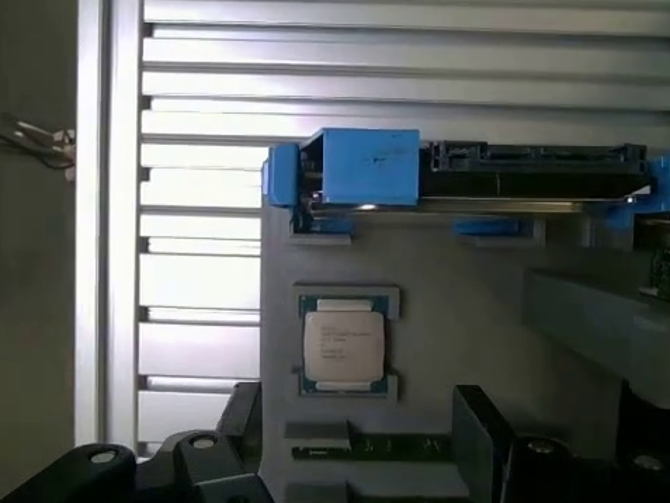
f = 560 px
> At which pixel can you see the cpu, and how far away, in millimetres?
(x=343, y=344), 293 mm
